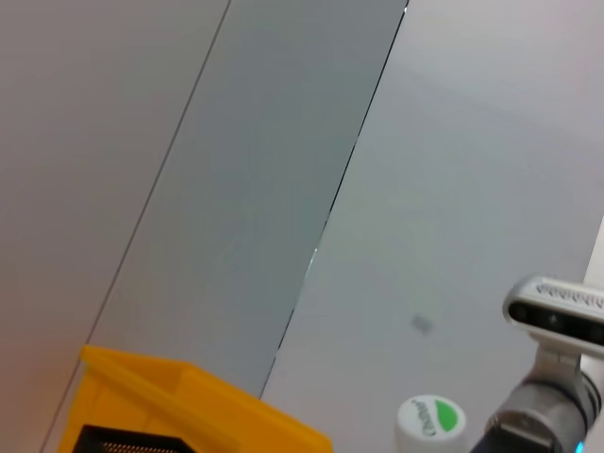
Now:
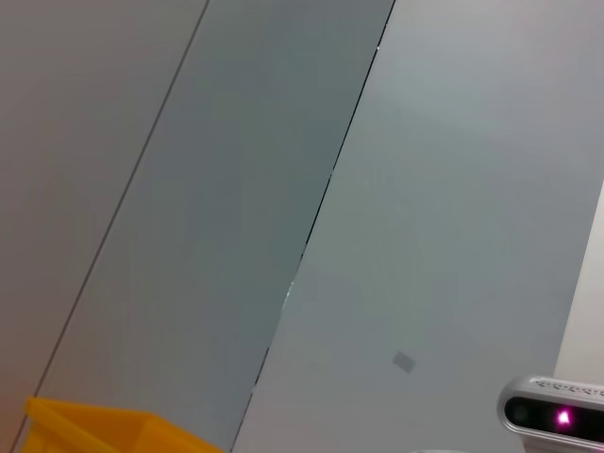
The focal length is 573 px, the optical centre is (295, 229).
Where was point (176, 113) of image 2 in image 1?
[209, 86]
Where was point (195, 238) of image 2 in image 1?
[226, 204]
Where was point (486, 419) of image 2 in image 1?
[500, 377]
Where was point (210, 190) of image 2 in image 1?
[240, 159]
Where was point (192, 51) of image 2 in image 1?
[223, 26]
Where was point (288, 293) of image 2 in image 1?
[312, 258]
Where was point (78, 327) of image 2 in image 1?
[123, 284]
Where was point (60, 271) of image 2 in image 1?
[107, 233]
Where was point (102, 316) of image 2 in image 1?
[143, 275]
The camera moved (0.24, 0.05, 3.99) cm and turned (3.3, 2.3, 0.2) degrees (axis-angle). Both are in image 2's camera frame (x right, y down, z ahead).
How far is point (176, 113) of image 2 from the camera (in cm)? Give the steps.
Same point in image 1: (209, 86)
Lens distortion: small
Corrected for the turn = (209, 86) rotated by (-3.3, -2.3, -0.2) degrees = (186, 120)
Shift in x = 186 - 176 = 10 px
Pixels from centre = 186 - 295 = -109 px
Depth = (focal length · move right - pixels from centre · move ahead) / shift = (573 · 0.24 - (-109) · 3.99) / 10 = (137.52 - (-434.91)) / 10 = 572.43 / 10 = 57.2 cm
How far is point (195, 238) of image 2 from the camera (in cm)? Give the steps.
Same point in image 1: (226, 204)
Lens distortion: small
Corrected for the turn = (226, 204) rotated by (-3.3, -2.3, -0.2) degrees = (203, 237)
Shift in x = 203 - 195 = 8 px, too small to triangulate
Estimated depth ≈ 65.8 cm
